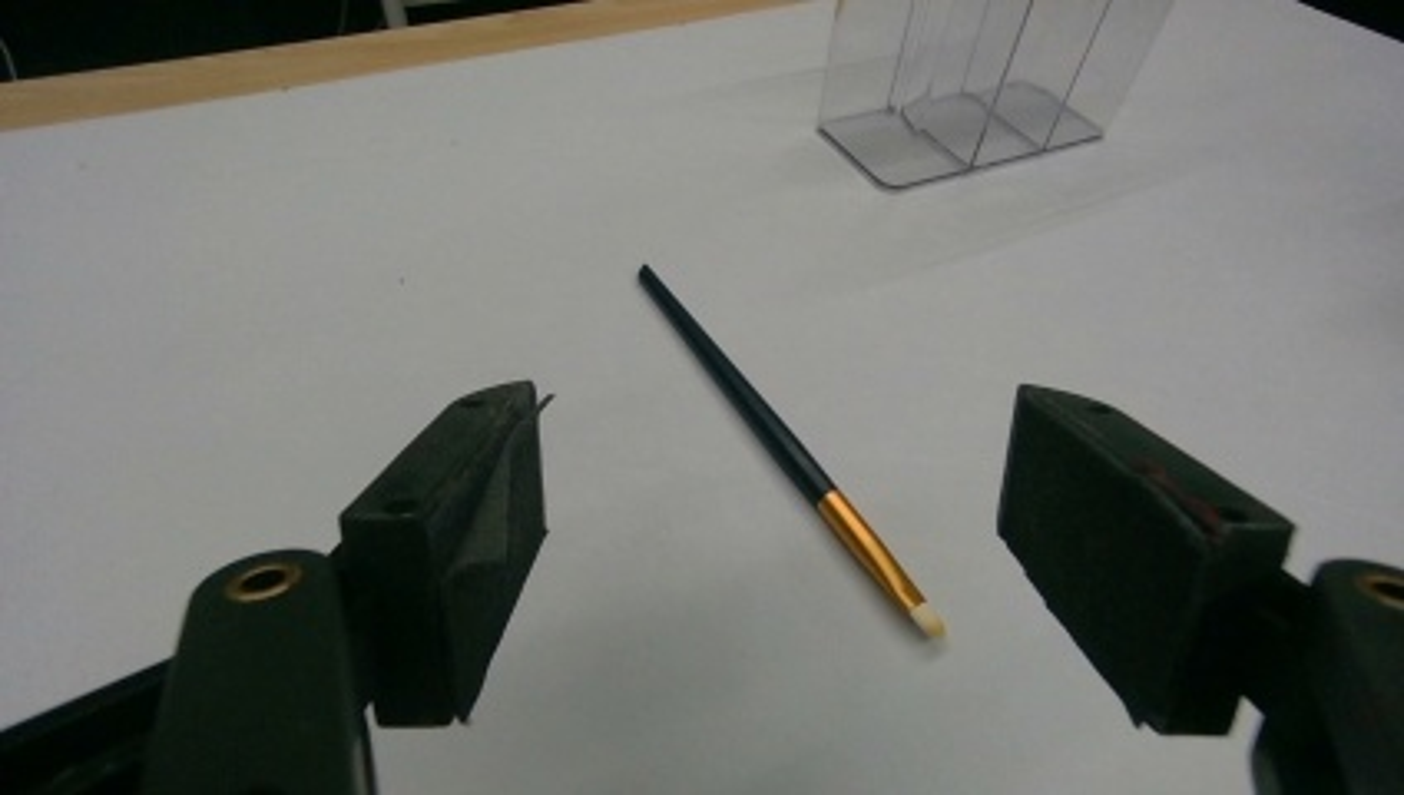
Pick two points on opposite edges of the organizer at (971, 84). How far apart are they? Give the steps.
Actual span ≈ 13.4 cm
Edge pixels: (822, 94), (1124, 94)
Span in the image = 1124 − 822 = 302 px
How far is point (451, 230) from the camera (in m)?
0.266
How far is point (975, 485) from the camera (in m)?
0.203
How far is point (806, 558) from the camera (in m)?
0.185
